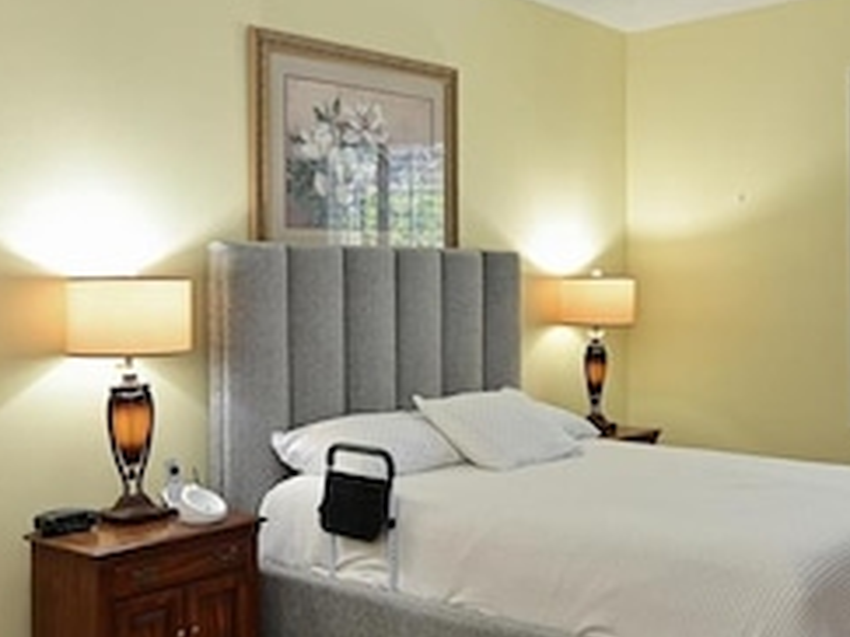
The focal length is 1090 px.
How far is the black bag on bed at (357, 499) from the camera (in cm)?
348.6
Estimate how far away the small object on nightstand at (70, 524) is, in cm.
333.2
